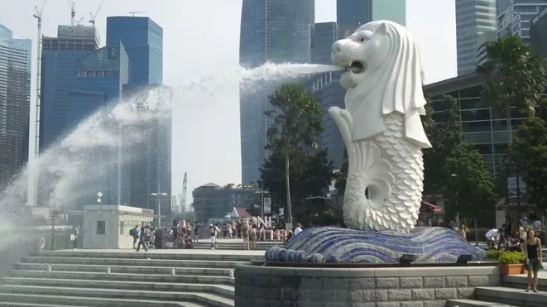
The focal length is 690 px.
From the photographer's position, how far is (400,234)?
15624mm

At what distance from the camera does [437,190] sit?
147ft

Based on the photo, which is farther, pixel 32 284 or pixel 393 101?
pixel 32 284

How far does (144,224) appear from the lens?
36239 millimetres

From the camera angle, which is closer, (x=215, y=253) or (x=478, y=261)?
(x=478, y=261)

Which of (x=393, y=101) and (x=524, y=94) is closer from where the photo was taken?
(x=393, y=101)

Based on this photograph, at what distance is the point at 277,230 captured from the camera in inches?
1516

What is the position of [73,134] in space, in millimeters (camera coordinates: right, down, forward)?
(-10067, -957, 34646)

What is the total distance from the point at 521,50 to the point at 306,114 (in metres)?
14.7

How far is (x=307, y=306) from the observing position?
1264 centimetres

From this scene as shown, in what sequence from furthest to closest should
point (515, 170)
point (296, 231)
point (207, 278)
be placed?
1. point (515, 170)
2. point (296, 231)
3. point (207, 278)

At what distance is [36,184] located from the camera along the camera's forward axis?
120 ft

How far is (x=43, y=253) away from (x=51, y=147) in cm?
782

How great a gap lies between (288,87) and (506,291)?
34580mm

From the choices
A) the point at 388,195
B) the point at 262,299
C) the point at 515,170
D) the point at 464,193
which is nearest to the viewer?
the point at 262,299

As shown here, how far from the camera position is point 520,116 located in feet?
160

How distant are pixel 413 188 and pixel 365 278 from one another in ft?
15.5

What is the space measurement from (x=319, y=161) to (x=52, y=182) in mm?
27411

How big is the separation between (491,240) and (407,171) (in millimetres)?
8396

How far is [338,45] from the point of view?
1726 centimetres

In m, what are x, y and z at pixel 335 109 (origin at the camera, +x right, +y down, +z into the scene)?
(1.59, -1.12, 17.60)

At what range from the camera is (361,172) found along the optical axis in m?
16.9

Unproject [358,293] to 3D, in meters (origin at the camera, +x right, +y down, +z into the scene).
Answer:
(1.56, 2.56, 12.60)
